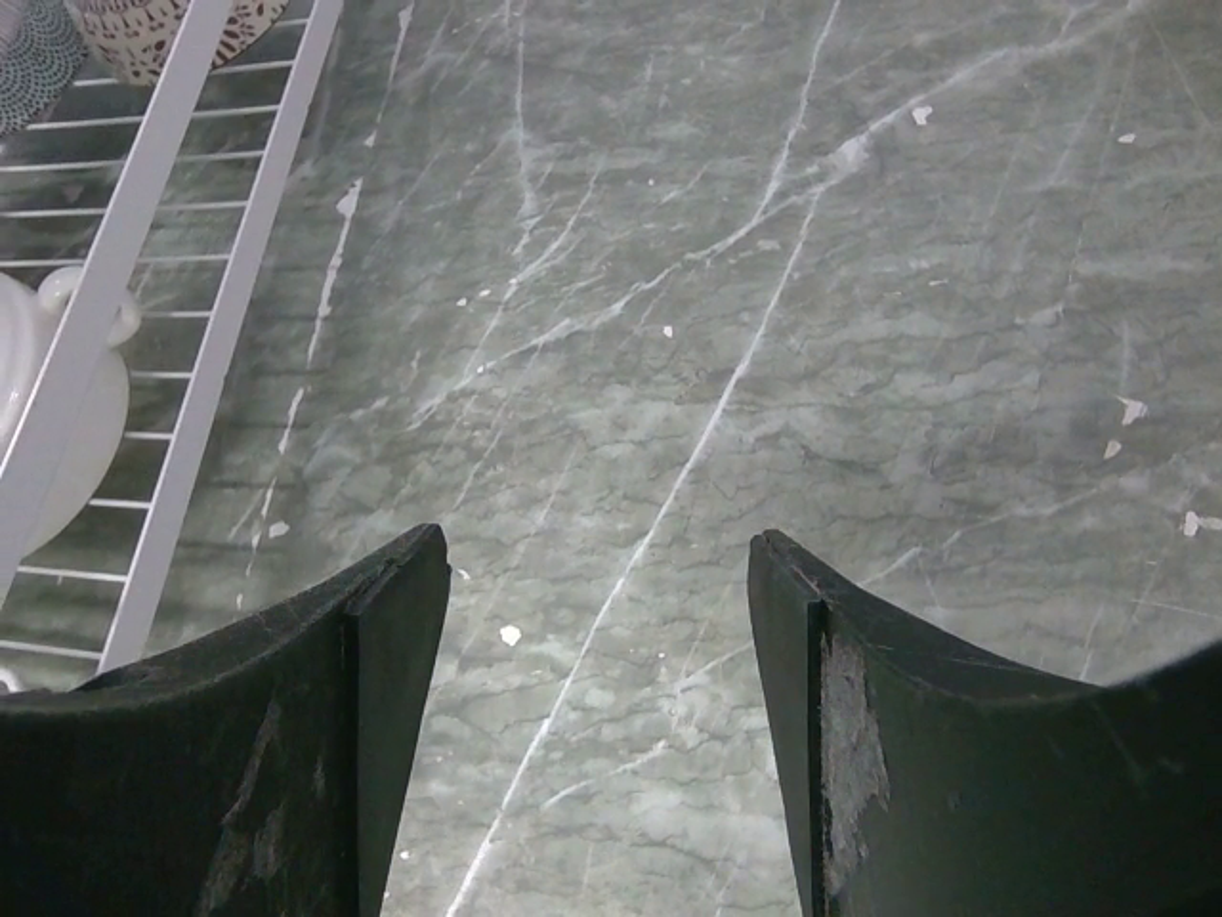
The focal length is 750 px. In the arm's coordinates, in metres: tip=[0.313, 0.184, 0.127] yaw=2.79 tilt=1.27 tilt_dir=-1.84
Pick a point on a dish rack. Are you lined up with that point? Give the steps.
Dish rack: at (201, 148)
Spot straight below the gripper: (697, 628)
Offset right in the picture ≈ -0.259 m
Offset up in the picture ≈ 0.258 m
Picture right, in the arm's axes = (cos(yaw), sin(yaw)) = (cos(2.79), sin(2.79)) = (-0.939, 0.344)
Picture up, in the arm's axes = (-sin(yaw), cos(yaw)) = (-0.344, -0.939)
Move = offset right * picture right + offset up * picture up = -0.259 * (-0.939, 0.344) + 0.258 * (-0.344, -0.939) = (0.154, -0.331) m
New position = tip + move = (0.313, 0.184) + (0.154, -0.331) = (0.467, -0.147) m
Distance to move = sqrt(0.154^2 + (-0.331)^2) = 0.365 m
Lined up (within 0.02 m)? 0.365 >= 0.02, so no
